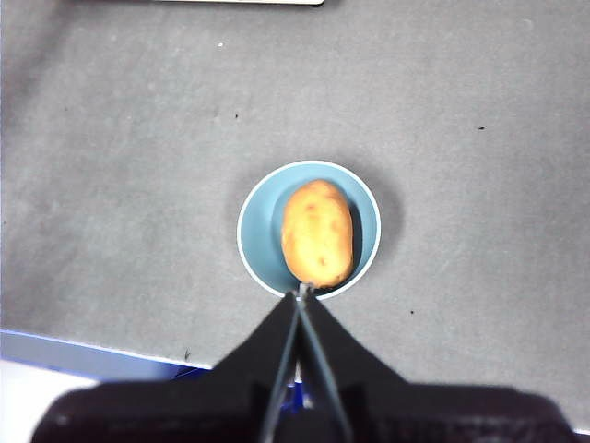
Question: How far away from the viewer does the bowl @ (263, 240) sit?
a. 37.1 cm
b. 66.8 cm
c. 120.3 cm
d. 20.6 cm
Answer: a

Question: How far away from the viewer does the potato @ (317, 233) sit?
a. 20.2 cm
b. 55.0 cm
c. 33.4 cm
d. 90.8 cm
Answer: c

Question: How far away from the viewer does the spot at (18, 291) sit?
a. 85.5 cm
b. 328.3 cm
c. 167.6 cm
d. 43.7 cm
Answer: d

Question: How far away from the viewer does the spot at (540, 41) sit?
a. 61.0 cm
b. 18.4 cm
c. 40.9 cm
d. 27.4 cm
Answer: c

